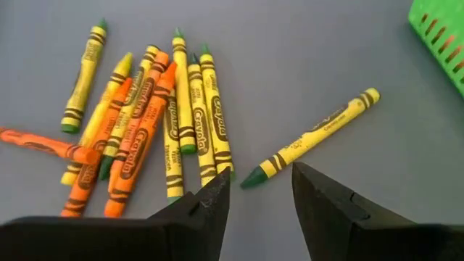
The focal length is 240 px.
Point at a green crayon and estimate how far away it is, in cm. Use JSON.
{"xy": [310, 136], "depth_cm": 12.5}
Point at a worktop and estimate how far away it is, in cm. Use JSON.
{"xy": [291, 59], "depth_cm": 15.1}
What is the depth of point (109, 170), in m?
0.133
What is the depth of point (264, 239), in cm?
11.5
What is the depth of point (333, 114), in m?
0.129
